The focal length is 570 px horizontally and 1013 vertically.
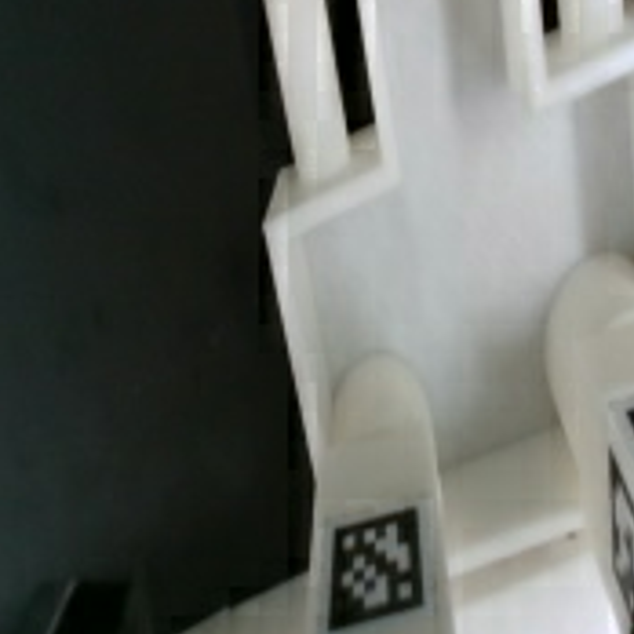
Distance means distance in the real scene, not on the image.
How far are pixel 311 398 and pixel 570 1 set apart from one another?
0.09 m

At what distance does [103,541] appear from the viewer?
204mm

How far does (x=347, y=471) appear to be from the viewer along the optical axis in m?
0.15

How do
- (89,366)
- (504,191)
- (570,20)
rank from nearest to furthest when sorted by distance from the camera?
(570,20) < (504,191) < (89,366)

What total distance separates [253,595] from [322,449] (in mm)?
61

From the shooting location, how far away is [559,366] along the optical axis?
6.46 inches

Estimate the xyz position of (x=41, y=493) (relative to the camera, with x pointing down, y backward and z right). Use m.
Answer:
(0.034, -0.202, -0.093)

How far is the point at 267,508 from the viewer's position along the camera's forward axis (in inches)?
7.72

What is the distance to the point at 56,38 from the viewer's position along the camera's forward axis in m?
0.17

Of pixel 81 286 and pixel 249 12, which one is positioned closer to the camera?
pixel 249 12

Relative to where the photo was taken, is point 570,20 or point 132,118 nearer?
point 570,20

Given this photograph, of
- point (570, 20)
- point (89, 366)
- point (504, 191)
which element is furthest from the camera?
point (89, 366)

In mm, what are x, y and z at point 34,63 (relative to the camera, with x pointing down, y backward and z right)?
(-41, -171, -81)

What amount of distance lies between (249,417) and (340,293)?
0.128ft

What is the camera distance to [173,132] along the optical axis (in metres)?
0.17

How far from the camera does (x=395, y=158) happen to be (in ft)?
0.47

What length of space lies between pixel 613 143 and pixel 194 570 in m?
0.15

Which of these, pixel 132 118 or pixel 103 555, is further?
pixel 103 555

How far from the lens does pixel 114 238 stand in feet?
0.59

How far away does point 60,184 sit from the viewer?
17.8 cm

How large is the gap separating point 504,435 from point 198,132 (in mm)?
109

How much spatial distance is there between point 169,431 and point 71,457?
0.03 metres

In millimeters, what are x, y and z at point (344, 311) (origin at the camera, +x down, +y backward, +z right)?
(-1, -178, 9)
